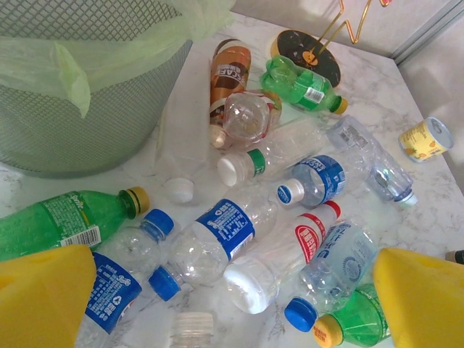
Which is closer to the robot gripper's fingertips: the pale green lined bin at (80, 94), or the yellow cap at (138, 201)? pale green lined bin
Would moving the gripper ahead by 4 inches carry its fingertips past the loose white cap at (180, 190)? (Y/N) N
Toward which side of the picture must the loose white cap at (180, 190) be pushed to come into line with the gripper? right
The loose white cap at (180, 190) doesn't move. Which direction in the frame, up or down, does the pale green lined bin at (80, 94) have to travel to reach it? down
